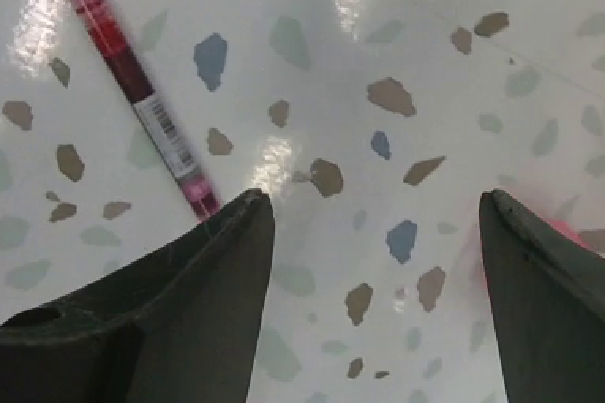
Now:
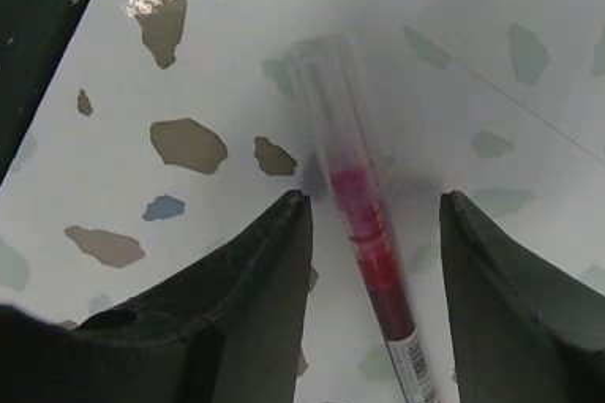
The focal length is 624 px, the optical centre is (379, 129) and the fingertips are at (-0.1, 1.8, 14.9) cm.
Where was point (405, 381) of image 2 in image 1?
[159, 144]
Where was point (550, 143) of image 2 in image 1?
out of view
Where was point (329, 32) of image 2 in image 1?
out of view
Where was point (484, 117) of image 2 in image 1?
out of view
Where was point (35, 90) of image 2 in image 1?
out of view
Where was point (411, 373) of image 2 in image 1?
[161, 133]
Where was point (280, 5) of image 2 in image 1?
out of view
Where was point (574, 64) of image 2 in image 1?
out of view
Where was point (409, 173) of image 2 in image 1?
out of view
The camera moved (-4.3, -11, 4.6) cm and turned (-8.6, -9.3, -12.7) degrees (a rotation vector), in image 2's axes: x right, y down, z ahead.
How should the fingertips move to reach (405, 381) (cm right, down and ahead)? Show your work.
Match in image 1: (159, 144)
Lens distortion: small
With the camera's turn undone = (159, 144) rotated by (8.6, 9.3, 12.7) degrees = (277, 15)
Parallax in y = 15 - 381 = -366 px
Pixels from centre = 15 - 129 = -114 px
Depth = (focal length * move down - pixels from centre * move ahead) / parallax = (624 * (-11) - (-114) * 4.6) / (-366) = (-6864 - (-524.4)) / (-366) = -6339.6 / (-366) = 17.3 cm
Right of the camera = (x - centre x) * depth / focal length = (405 - 379) * 17.3 / 624 = 0.7 cm
Down from the camera = (y - centre y) * depth / focal length = (381 - 129) * 17.3 / 624 = 7.0 cm
Offset = (right, down, depth) - fingertips = (0.7, 7.0, 17.3) - (-0.1, 1.8, 14.9) = (0.8, 5.2, 2.4) cm
Between the fingers? no
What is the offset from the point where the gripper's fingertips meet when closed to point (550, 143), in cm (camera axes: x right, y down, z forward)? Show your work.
Match in image 1: out of view, so can't triangulate
Depth: about 14.9 cm
Right of the camera = (x - centre x) * depth / focal length = (550 - 379) * 14.9 / 624 = 4.1 cm
Down from the camera = (y - centre y) * depth / focal length = (143 - 129) * 14.9 / 624 = 0.3 cm
Offset = (right, down, depth) - fingertips = (4.1, 0.3, 14.9) - (-0.1, 1.8, 14.9) = (4.2, -1.5, 0.0) cm
Between the fingers? maybe
